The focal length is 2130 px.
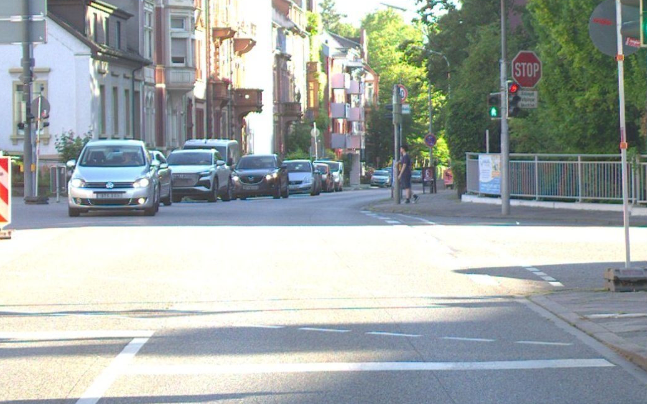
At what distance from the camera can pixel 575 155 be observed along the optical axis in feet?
181

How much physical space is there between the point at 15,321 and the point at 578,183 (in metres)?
36.7

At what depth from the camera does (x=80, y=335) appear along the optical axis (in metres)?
17.6

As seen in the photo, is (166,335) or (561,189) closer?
(166,335)

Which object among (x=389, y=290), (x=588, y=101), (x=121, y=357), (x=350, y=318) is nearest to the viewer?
(x=121, y=357)

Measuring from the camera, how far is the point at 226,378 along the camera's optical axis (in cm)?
1422

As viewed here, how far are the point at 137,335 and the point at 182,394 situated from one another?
161 inches

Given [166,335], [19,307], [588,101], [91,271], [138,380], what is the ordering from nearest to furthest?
[138,380] < [166,335] < [19,307] < [91,271] < [588,101]

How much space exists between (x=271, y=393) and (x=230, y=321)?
17.6ft

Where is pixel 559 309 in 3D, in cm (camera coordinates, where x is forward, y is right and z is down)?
(1986, 220, 100)

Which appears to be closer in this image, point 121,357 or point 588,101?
point 121,357

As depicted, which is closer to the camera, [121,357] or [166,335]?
[121,357]

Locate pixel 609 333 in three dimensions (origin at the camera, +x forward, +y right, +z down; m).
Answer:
(17.19, 2.31, 1.06)

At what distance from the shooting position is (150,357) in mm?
15660

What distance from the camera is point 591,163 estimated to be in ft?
174

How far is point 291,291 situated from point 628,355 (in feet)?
22.9

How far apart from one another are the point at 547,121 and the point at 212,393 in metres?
42.7

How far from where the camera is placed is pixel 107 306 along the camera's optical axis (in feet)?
66.9

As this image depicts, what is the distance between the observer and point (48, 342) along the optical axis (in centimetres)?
1691

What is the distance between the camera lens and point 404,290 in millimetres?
22192

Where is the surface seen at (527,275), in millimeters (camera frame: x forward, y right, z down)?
(24442, 2348, 839)

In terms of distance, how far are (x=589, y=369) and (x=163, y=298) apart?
24.5 ft

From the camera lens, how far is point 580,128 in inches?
1979
